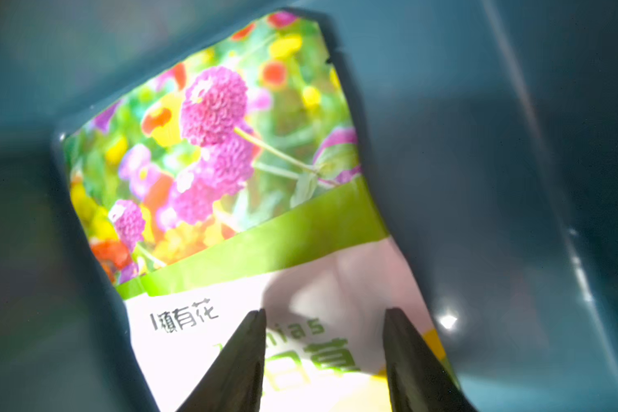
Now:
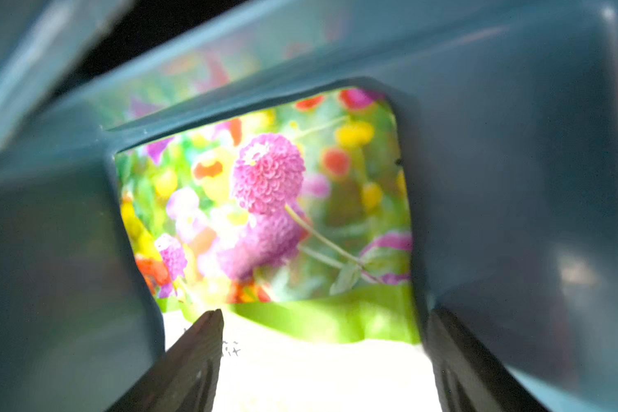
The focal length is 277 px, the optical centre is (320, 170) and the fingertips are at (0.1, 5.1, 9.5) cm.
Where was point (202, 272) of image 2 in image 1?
[162, 228]
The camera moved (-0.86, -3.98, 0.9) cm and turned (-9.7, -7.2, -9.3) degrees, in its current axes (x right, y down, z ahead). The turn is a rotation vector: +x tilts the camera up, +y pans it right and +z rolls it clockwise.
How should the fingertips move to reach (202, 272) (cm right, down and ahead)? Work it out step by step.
In image 1: (162, 228)
Lens distortion: small
With the camera's turn undone = (162, 228) rotated by (9.7, 7.2, 9.3) degrees = (204, 157)
Disparity in y = 157 - 272 = -115 px
Pixels from centre = 157 - 170 = -13 px
Depth = (focal length * move down - pixels from centre * move ahead) / disparity = (277 * (-3.98) - (-13) * 0.9) / (-115) = (-1102.46 - (-11.7)) / (-115) = -1090.76 / (-115) = 9.5 cm
Right of the camera: about -4.0 cm
Down from the camera: about 3.3 cm
Offset = (right, down, depth) - fingertips = (-4.0, 3.3, 9.5) - (0.1, 5.1, 9.5) = (-4.1, -1.8, 0.0) cm
Between the fingers? maybe
